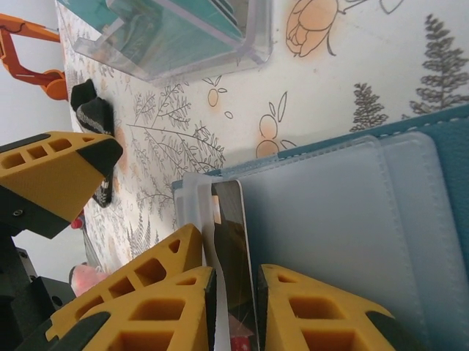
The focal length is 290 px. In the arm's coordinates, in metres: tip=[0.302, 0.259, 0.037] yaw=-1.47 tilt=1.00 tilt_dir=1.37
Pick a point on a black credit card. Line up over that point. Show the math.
Black credit card: pixel (231, 241)
Where the gripper would land: (277, 264)
Gap right in the image ≈ -0.017 m
Gap up in the image ≈ 0.006 m
Image right, in the arm's axes = (cos(yaw), sin(yaw)) = (cos(-1.47), sin(-1.47)) = (0.101, -0.995)
Image up, in the arm's axes = (-sin(yaw), cos(yaw)) = (0.995, 0.101)
Move = gap right × image right + gap up × image up = -0.017 × (0.101, -0.995) + 0.006 × (0.995, 0.101) = (0.004, 0.018) m
Target = tip + move = (0.302, 0.259) + (0.004, 0.018) = (0.306, 0.277) m
Length of the move = √(0.004² + 0.018²) = 0.018 m
Lined up to begin with (within 0.02 m)? 0.018 < 0.02, so yes
